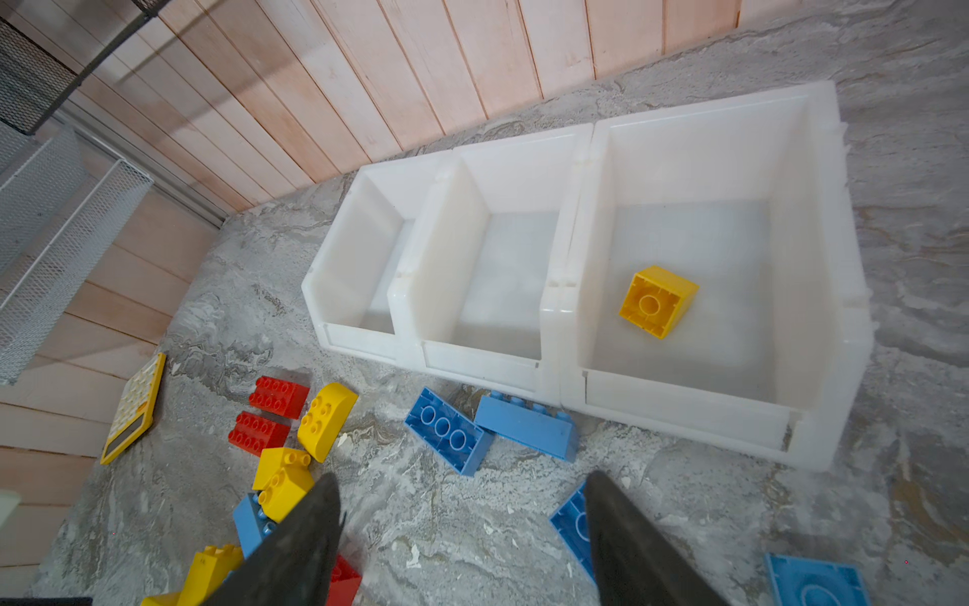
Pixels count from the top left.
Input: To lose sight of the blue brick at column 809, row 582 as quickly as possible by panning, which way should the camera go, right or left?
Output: left
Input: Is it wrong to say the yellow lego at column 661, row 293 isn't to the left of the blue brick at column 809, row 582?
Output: yes
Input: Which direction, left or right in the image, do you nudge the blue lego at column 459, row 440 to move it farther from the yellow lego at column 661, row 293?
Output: left
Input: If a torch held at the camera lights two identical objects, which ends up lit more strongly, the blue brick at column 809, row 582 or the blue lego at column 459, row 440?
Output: the blue brick
